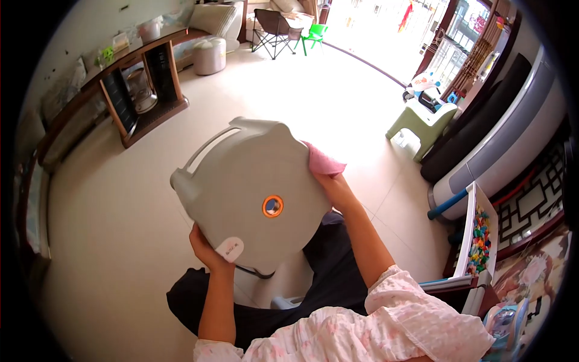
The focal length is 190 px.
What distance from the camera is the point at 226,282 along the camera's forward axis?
0.297 metres

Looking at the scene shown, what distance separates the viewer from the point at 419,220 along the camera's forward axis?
1060 millimetres

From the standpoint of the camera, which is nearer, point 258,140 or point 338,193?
point 258,140

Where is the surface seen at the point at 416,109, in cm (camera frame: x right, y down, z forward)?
(114.0, -69.8, 135.9)

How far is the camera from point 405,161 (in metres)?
1.290

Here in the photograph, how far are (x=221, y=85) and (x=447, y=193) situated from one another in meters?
2.063

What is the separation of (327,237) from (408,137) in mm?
1474

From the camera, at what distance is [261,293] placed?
707 millimetres

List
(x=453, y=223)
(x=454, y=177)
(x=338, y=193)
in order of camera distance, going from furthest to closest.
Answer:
(x=453, y=223) > (x=454, y=177) > (x=338, y=193)

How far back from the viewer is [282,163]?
1.009ft

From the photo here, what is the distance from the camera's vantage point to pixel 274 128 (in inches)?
11.44

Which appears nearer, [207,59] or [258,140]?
[258,140]

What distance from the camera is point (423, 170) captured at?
123.8 cm

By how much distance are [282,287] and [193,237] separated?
0.622 meters

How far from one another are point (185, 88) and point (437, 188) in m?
2.315

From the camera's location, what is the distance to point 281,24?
4.592ft

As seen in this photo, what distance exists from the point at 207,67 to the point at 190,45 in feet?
1.351

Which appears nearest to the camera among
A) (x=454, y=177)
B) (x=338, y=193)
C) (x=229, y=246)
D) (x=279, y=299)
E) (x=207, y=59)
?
(x=229, y=246)

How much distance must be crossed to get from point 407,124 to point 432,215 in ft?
2.331

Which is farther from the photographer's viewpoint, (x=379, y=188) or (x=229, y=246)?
(x=379, y=188)

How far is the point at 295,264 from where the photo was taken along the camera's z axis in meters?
0.824

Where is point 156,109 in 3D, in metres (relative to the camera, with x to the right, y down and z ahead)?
(-1.054, -0.569, 1.048)

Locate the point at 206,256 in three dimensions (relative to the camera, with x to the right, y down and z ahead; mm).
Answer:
(-154, 127, 281)
